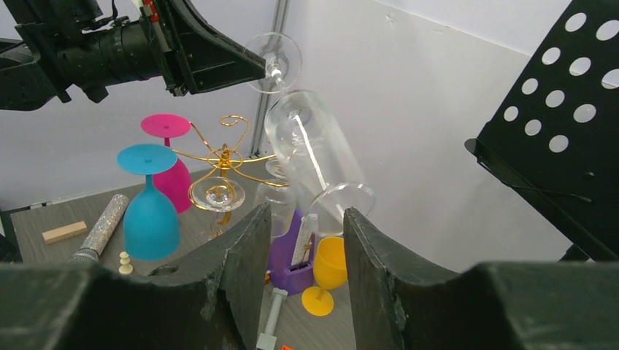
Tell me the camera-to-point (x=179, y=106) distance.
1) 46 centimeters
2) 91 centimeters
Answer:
2)
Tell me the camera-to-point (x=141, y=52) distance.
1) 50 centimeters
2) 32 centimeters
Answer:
2)
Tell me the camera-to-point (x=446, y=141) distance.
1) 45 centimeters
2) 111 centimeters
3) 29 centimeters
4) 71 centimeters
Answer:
4)
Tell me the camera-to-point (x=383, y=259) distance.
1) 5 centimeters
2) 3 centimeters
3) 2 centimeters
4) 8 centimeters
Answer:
4)
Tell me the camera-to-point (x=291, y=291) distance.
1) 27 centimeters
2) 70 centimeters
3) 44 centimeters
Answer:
2)
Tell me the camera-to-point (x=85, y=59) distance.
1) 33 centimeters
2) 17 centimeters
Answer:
1)
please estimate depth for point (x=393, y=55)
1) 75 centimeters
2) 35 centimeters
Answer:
1)
